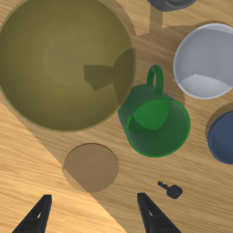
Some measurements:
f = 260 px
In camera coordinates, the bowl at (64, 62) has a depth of 389 mm.
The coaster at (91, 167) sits 451 mm from the camera.
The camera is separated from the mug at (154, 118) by 437 mm.
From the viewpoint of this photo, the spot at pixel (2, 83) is 332 mm away.
